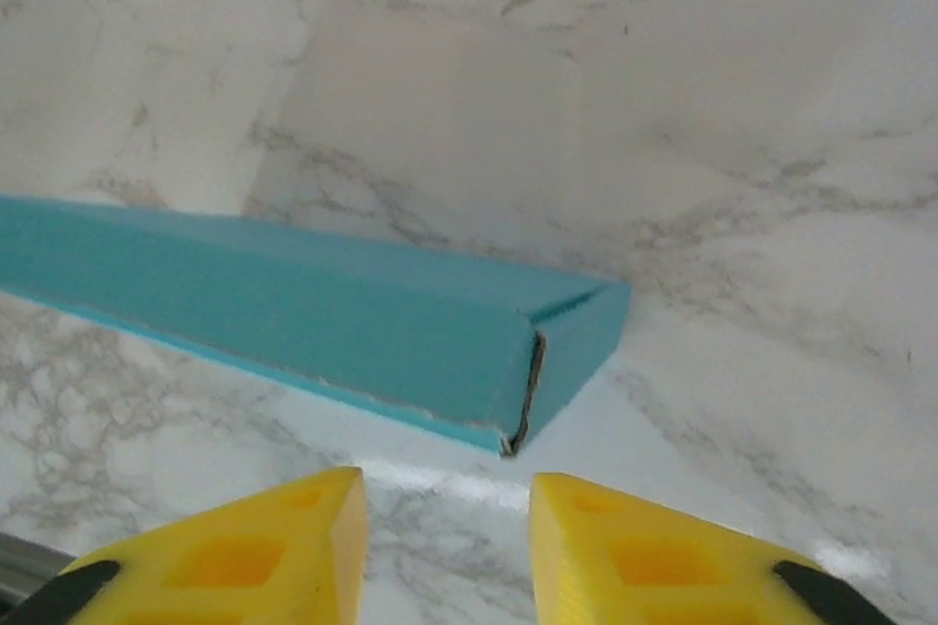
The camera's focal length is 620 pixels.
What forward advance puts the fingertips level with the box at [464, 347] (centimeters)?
4.3

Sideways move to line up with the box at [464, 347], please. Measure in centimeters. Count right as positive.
0.3

